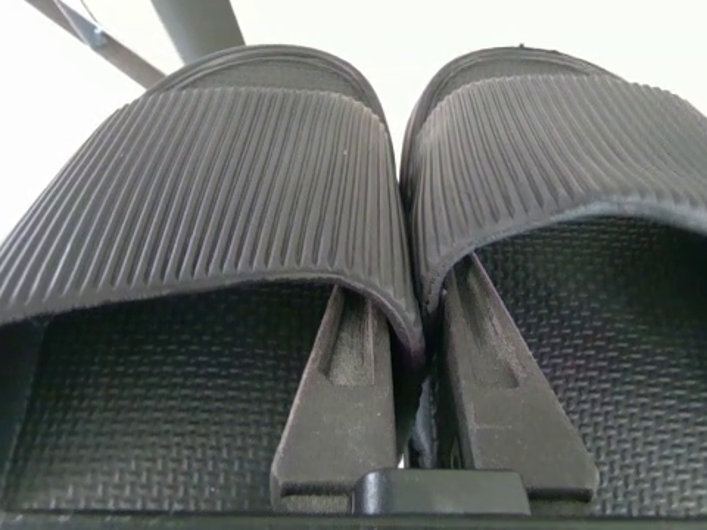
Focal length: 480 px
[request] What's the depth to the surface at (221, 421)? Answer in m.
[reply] Roughly 0.102 m from the viewpoint.
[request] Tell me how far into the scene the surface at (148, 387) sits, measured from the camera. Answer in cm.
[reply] 10.5 cm from the camera.
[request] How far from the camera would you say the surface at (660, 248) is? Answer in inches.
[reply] I'd say 4.6 in.
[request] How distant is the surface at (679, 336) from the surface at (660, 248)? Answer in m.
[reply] Roughly 0.024 m in a straight line.
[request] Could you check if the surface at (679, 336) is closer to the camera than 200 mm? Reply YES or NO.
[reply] YES
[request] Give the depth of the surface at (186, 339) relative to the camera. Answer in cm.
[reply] The depth is 11.1 cm.
